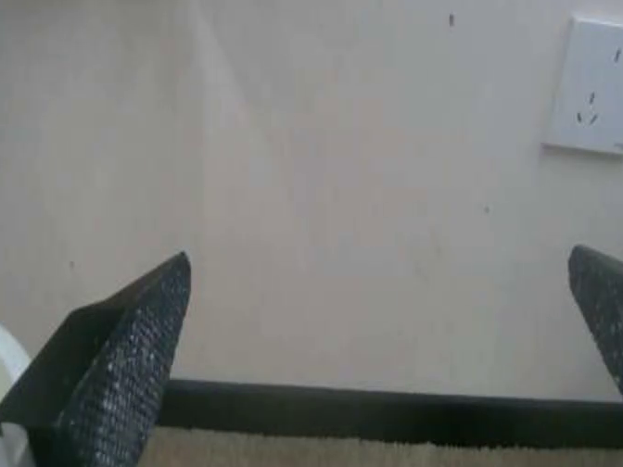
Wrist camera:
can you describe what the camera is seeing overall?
it's facing a plain pale wall with a few small dark marks and a white power socket at the upper right. a black baseboard runs along the bottom above a brownish, carpet-like floor. two dark textured gripper fingers poke in from the sides, and part of a white curved object shows at the left edge.
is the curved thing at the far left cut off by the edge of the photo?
yes, only part of it shows
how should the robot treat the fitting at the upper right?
keep the gripper clear of it and don't push anything into its slots, since it's a power socket.
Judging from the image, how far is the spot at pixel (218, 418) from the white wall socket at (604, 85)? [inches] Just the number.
19.7
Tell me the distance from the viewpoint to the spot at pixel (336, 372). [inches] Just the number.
21.2
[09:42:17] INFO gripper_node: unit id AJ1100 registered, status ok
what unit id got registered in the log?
AJ1100
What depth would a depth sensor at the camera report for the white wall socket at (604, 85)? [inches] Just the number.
15.5
